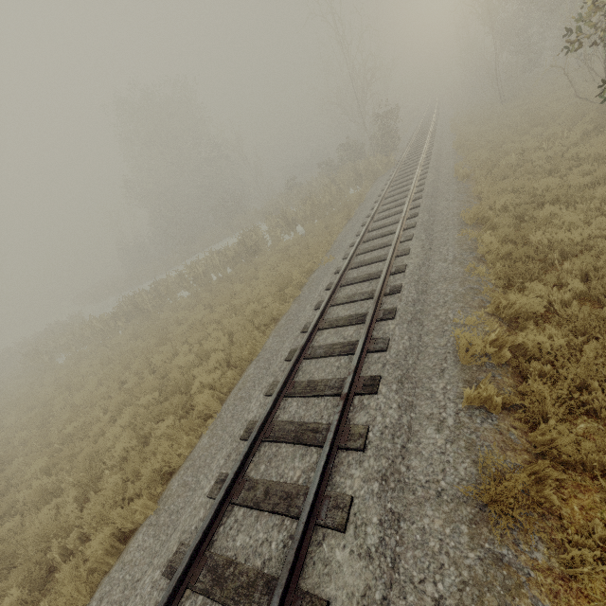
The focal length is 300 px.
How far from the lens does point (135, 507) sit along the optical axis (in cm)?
546

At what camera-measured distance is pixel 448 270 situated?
755 cm

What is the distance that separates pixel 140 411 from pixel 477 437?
329 inches

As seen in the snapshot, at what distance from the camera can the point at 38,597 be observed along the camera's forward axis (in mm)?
5645

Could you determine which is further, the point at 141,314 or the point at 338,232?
the point at 141,314

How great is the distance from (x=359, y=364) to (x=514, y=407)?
2.47m

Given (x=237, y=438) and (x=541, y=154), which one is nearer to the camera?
(x=237, y=438)

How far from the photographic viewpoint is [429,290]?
284 inches

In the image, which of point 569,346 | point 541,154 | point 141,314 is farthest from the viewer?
point 141,314

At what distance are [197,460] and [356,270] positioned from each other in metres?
6.78

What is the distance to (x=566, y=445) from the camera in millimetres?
3738

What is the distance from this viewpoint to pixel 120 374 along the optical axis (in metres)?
12.6

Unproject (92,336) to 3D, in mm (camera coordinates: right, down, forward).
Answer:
(-14406, 2298, 20719)

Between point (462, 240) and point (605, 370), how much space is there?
5.37 m

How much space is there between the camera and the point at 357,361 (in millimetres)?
5707

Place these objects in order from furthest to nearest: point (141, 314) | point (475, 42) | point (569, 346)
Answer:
point (475, 42) > point (141, 314) > point (569, 346)

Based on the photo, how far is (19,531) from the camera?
7.02 meters

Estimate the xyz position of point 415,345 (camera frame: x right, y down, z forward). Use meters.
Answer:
(2.16, 0.81, 5.83)

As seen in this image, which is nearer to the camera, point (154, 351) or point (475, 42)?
point (154, 351)

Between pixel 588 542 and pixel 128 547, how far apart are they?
6400 millimetres

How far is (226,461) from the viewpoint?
214 inches

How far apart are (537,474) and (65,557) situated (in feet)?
27.9

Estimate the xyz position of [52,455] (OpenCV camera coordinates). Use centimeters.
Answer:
(-805, 492, 974)
